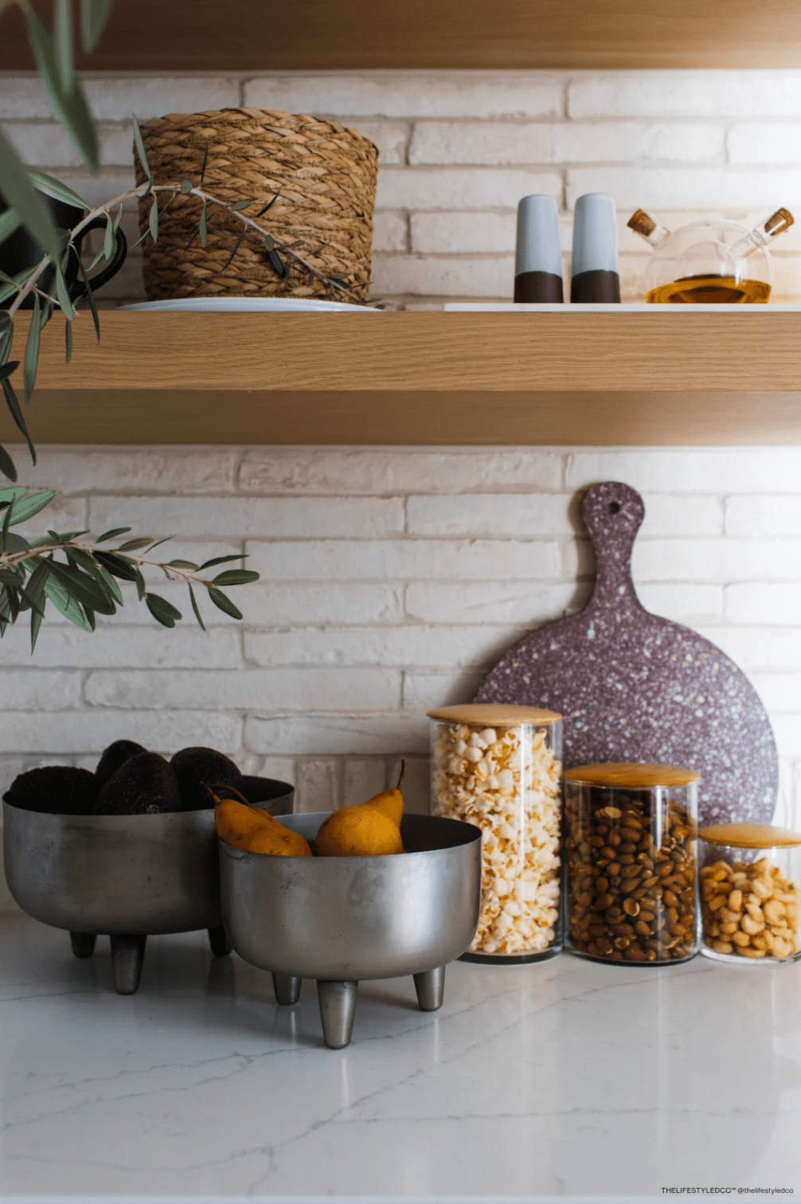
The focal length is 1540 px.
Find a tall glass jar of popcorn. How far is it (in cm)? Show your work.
Pixel: (508, 817)
Endpoints: (489, 703), (527, 961)
Span in pixels = sqrt((527 - 489)^2 + (961 - 703)^2) = 261 px
Actual span: about 18.5 cm
Depth = focal length * actual span / span in pixels = 1540 * 18.5 / 261 = 109.2 cm
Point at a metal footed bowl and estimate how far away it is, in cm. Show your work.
Pixel: (355, 913)
Endpoints: (228, 935), (480, 896)
Span in pixels = sqrt((480 - 228)^2 + (935 - 896)^2) = 255 px
Actual span: about 15.7 cm
Depth = focal length * actual span / span in pixels = 1540 * 15.7 / 255 = 94.8 cm
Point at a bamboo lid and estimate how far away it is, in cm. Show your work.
Pixel: (631, 774)
Endpoints: (564, 773), (700, 775)
Span in pixels = sqrt((700 - 564)^2 + (775 - 773)^2) = 136 px
Actual span: about 9.8 cm
Depth = focal length * actual span / span in pixels = 1540 * 9.8 / 136 = 111.0 cm
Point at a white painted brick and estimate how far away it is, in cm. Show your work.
Pixel: (410, 93)
Endpoints: (244, 93), (560, 93)
Span in pixels = 560 - 244 = 316 px
Actual span: about 25.4 cm
Depth = focal length * actual span / span in pixels = 1540 * 25.4 / 316 = 123.8 cm
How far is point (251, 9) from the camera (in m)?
1.161
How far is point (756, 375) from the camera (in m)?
0.986
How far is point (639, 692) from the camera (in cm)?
121.8
